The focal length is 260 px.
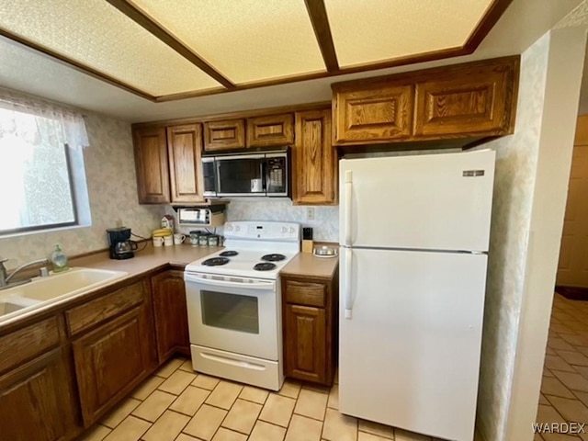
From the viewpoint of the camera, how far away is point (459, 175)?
1.31m

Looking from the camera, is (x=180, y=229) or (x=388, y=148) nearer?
(x=388, y=148)

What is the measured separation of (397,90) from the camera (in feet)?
5.14

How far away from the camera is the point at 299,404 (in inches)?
72.5

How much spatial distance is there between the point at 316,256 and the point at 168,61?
5.42 ft

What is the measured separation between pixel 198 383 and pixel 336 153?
2.09 metres

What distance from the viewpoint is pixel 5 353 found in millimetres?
1225

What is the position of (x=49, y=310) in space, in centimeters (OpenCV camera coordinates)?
(-129, 48, 138)

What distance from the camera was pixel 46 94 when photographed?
1790mm

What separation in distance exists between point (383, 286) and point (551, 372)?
1.87m

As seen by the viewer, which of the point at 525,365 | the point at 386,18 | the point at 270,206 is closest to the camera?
the point at 386,18

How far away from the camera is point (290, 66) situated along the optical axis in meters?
1.47

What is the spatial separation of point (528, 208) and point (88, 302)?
2453 mm

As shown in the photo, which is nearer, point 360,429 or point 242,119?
point 360,429

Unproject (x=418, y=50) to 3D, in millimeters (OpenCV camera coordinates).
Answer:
(629, -861, 1321)

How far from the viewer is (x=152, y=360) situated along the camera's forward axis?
2.06 m

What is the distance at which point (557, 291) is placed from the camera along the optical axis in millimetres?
3525

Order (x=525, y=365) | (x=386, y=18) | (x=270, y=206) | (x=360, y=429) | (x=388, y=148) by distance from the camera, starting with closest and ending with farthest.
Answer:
(x=386, y=18) < (x=525, y=365) < (x=360, y=429) < (x=388, y=148) < (x=270, y=206)

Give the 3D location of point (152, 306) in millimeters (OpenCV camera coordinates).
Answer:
(-1108, 675, 2055)

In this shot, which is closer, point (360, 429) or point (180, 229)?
point (360, 429)

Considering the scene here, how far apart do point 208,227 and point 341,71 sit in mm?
1938

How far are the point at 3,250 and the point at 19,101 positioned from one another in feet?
3.23

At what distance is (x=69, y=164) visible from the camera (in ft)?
7.10
